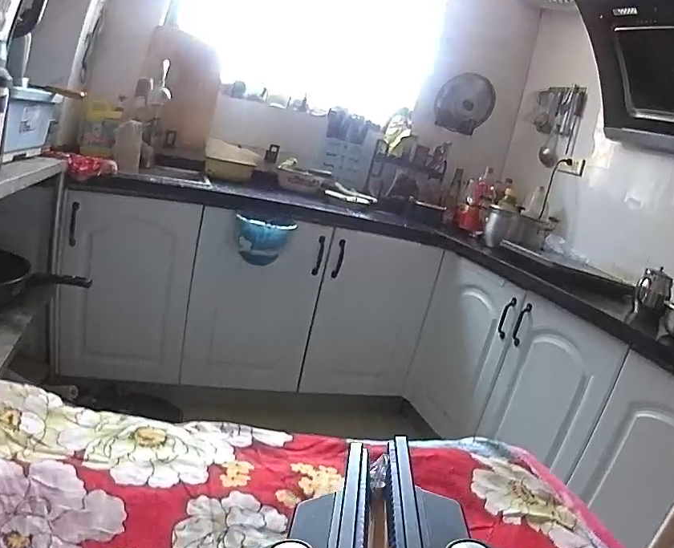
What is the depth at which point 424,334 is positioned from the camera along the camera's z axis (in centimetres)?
176.0

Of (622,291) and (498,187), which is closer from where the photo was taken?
(622,291)

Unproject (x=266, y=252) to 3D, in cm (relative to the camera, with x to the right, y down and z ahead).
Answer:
(-20.4, -6.5, 143.8)

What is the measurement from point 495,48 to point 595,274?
133.6 cm

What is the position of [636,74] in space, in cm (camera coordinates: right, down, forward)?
(102.3, -74.6, 140.9)

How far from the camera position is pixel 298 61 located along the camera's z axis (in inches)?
77.76

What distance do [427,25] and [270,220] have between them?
1.311 metres

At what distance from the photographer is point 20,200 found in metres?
1.191

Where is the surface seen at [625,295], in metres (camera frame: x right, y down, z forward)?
(0.883, 0.042, 1.338)

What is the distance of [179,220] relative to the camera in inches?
54.71

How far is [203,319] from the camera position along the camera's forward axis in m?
1.499

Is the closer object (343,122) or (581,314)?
(581,314)

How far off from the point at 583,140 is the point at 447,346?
3.535ft

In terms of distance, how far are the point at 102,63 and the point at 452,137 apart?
1.525 meters

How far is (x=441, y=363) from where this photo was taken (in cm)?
164.6

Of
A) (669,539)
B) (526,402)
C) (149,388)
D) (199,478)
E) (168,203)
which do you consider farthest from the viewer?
(149,388)

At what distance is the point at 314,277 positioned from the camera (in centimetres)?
157.2

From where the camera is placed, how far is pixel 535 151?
2.096 metres

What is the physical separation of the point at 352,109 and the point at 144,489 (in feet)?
6.357

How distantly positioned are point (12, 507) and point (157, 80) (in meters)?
1.459

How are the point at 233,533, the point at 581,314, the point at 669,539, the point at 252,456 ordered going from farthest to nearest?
the point at 581,314 > the point at 252,456 > the point at 233,533 > the point at 669,539

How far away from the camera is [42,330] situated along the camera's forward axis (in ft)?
4.200
